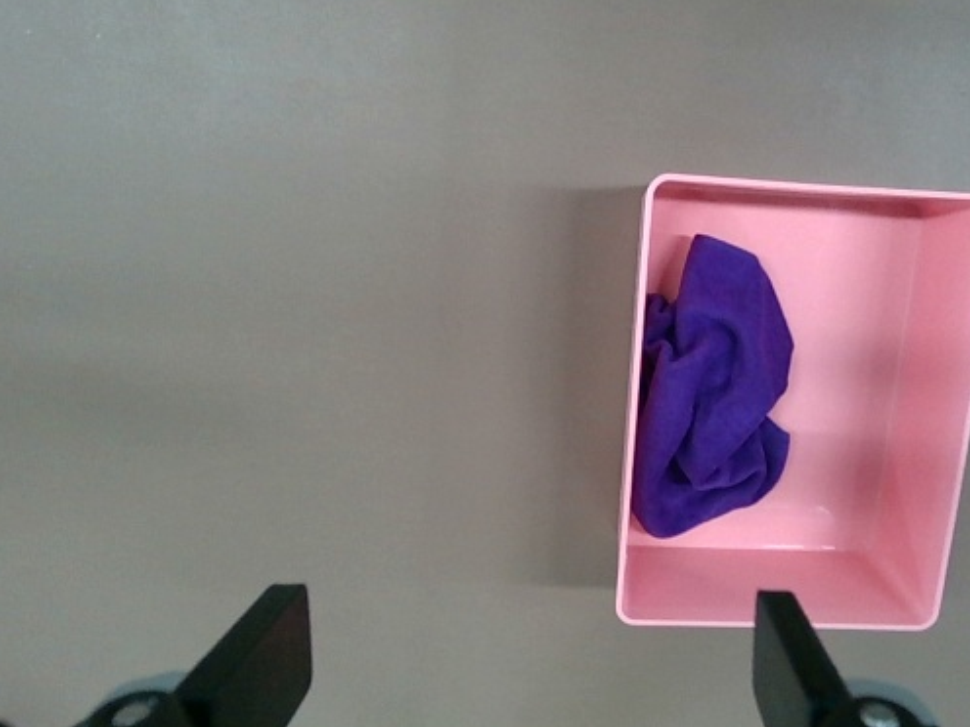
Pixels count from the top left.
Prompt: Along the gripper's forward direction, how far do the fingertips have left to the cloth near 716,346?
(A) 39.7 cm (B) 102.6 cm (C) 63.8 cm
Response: A

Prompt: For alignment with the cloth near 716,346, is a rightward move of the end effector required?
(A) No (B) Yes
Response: B

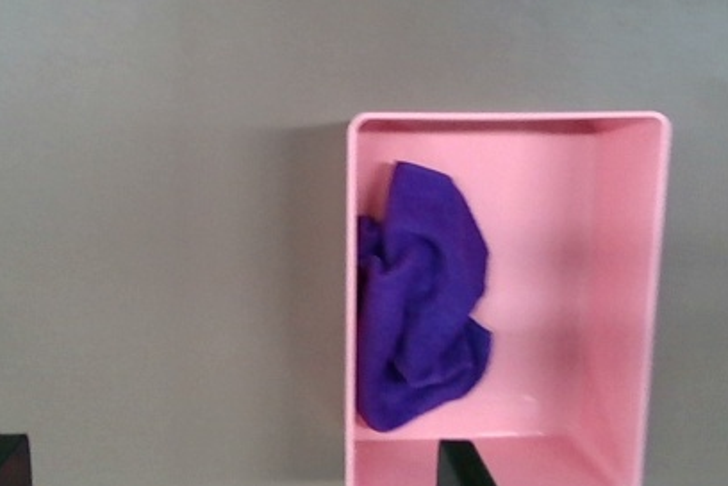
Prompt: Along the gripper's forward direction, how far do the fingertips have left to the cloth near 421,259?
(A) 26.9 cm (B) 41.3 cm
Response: B

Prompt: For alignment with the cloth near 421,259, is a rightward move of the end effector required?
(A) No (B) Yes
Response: B

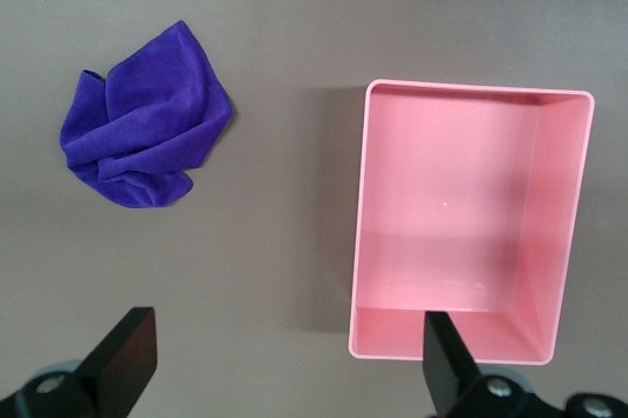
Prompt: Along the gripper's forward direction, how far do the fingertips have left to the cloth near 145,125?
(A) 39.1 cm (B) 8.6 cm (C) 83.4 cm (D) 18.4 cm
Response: A

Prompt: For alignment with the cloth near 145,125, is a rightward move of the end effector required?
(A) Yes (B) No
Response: B

